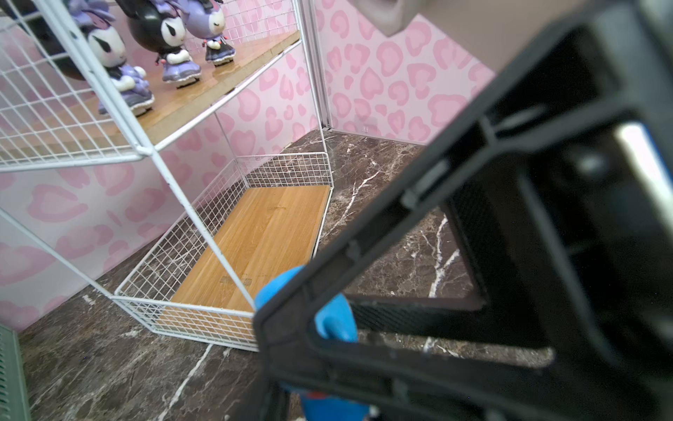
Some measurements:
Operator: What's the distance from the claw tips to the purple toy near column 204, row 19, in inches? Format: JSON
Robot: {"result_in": 9.8}
